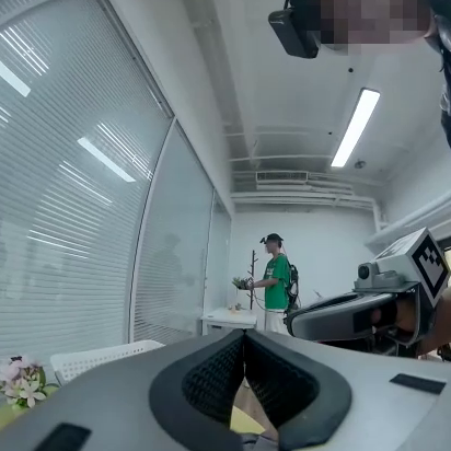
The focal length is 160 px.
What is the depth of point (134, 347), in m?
0.449
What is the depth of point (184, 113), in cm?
115.1
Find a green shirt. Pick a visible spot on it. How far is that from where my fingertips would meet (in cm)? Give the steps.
Where the fingertips would meet: pixel (254, 324), depth: about 11.0 cm
Green shirt: pixel (278, 267), depth: about 187.5 cm
Forward = object depth - fingertip depth = 187.5 - 11.0 = 176.5 cm
Right of the fingertips: about 40.2 cm
Down from the fingertips: about 16.5 cm
Distance = sqrt(forward^2 + right^2 + down^2) = sqrt(176.5^2 + 40.2^2 + 16.5^2) = 181.8 cm
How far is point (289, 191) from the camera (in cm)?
272.8
